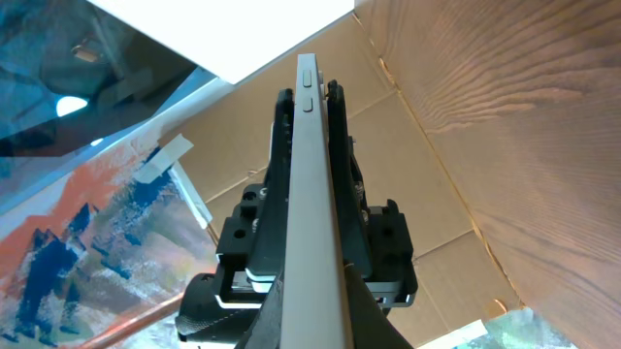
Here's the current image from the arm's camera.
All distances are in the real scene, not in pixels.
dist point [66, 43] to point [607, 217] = 76.5 cm.
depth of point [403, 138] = 74.6 cm.
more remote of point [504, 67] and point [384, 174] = Point [384, 174].
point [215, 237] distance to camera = 80.6 cm.
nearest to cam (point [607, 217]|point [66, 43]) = Point [607, 217].
